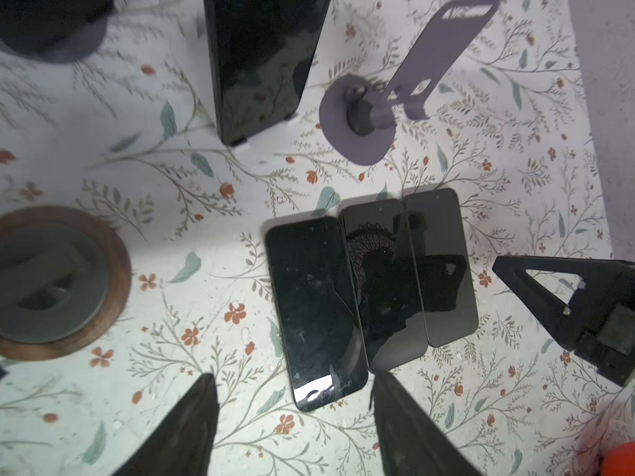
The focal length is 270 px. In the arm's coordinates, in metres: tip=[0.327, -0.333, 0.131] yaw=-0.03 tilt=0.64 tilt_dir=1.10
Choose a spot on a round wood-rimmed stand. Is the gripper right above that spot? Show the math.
Round wood-rimmed stand: pixel (43, 284)
Going straight down, the gripper lands at: (246, 320)
Error right in the picture ≈ -0.117 m
Error up in the picture ≈ 0.032 m
Picture right, in the arm's axes = (cos(yaw), sin(yaw)) = (cos(-0.03), sin(-0.03)) = (1.000, -0.030)
Picture up, in the arm's axes = (-sin(yaw), cos(yaw)) = (0.030, 1.000)
Move = error right · picture right + error up · picture up = -0.117 · (1.000, -0.030) + 0.032 · (0.030, 1.000) = (-0.116, 0.036) m
Goal = tip + move = (0.327, -0.333) + (-0.116, 0.036) = (0.211, -0.297) m
Distance to move = √((-0.116)² + 0.036²) = 0.121 m
Lined up (within 0.02 m)? 0.121 ≥ 0.02, so no
